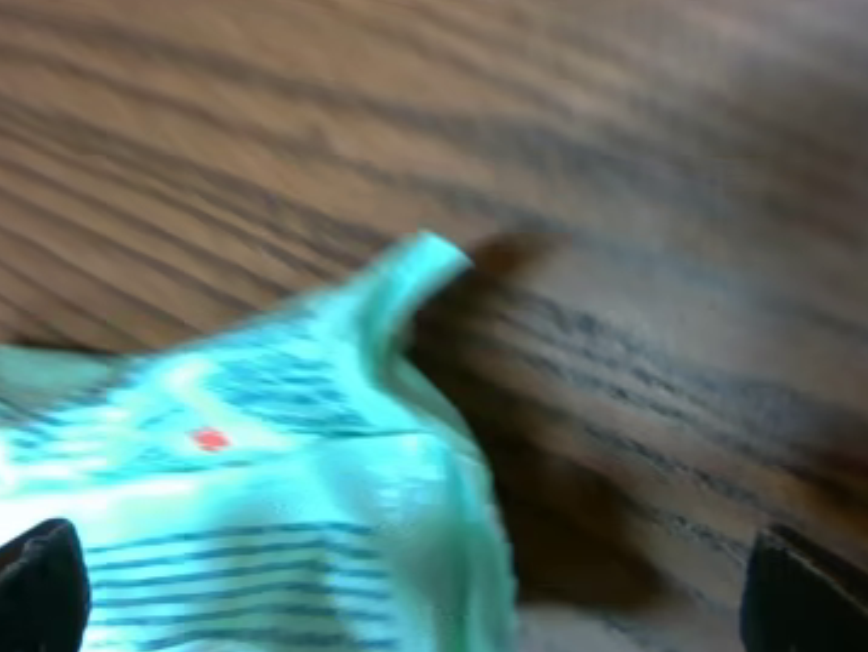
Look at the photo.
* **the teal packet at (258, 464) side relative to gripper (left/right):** Left
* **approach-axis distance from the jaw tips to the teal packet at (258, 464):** 1.1 in
